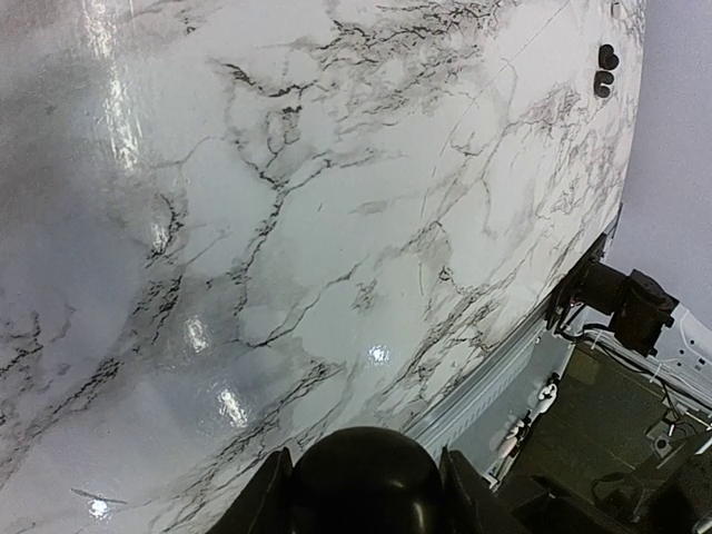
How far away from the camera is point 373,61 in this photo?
0.119 m

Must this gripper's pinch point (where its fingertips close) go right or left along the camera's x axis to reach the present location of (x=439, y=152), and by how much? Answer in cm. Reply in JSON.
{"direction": "right", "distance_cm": 3.4}

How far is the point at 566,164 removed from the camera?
0.278 m

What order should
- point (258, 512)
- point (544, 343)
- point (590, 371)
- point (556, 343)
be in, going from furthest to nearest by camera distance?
point (590, 371) → point (556, 343) → point (544, 343) → point (258, 512)

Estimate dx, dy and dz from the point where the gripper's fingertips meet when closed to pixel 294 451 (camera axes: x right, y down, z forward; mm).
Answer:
(-38, 42, 92)

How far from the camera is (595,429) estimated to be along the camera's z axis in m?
2.272

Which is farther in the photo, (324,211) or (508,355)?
(508,355)

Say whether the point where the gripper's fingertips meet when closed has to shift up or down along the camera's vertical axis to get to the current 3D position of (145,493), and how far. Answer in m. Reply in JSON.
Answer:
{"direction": "down", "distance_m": 0.043}

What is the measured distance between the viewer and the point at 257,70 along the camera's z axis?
0.095 meters

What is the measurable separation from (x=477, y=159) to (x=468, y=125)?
2.3cm

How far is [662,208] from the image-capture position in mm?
492

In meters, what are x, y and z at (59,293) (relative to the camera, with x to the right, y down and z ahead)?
(-0.085, 0.005, 0.081)

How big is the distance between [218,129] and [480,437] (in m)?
0.499

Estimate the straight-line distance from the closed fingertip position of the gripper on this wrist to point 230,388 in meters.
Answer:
0.070

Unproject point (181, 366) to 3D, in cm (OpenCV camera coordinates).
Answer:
(-6.4, 3.2, 11.9)

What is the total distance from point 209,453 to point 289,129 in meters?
0.136

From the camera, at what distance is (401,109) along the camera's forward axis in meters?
0.138

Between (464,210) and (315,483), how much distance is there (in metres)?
0.158

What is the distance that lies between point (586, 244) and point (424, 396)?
32.5cm

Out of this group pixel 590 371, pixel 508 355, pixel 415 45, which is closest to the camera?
pixel 415 45

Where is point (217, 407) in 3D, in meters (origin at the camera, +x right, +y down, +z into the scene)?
(-0.059, 0.054, 0.137)

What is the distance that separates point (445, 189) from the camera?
0.583 ft

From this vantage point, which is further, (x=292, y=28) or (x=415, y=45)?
(x=415, y=45)

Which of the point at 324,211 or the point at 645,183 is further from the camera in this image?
the point at 645,183

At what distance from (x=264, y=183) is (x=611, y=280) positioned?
46.9 centimetres

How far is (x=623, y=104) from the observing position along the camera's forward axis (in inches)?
13.98

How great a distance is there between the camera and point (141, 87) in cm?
7.6
